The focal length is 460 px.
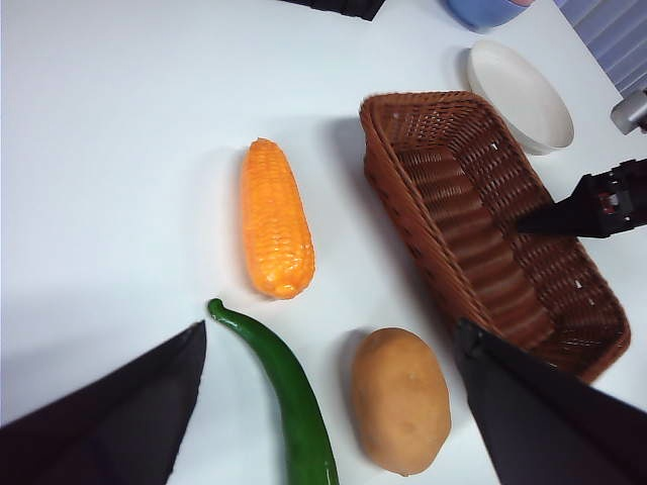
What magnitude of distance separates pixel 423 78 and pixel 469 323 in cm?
53.7

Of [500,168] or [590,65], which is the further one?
[590,65]

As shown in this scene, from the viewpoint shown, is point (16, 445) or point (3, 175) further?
point (3, 175)

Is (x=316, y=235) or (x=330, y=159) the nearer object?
(x=316, y=235)

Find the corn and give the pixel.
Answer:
[275,217]

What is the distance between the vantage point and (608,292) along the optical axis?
400 mm

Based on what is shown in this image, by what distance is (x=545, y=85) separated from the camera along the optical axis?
29.07 inches

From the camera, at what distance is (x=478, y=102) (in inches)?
18.35

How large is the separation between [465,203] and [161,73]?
0.31 metres

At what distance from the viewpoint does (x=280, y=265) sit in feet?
1.01

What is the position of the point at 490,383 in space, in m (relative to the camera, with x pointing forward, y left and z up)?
(0.108, -0.037, -0.033)

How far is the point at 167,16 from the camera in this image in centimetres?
43.2

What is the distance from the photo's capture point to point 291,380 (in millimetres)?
293

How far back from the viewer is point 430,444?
28.2cm

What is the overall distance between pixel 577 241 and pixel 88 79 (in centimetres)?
43.7

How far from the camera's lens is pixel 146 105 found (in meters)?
0.38

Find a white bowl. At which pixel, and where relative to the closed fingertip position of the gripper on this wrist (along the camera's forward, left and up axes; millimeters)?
(521,96), offset (579, -293, 254)

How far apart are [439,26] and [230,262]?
1.776ft

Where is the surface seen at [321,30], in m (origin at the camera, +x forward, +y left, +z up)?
(0.542, 0.011, 0.250)
